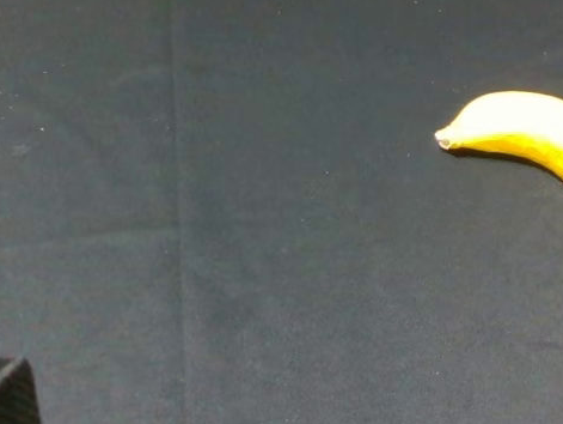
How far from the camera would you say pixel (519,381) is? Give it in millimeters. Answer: Looks like 354 mm.
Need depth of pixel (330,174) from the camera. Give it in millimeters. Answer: I'd estimate 414 mm.
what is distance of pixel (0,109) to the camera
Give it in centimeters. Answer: About 43.6 cm.
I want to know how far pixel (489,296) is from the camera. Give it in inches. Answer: Around 14.8 in.
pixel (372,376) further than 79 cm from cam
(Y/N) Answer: N
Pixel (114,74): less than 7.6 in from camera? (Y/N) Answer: N
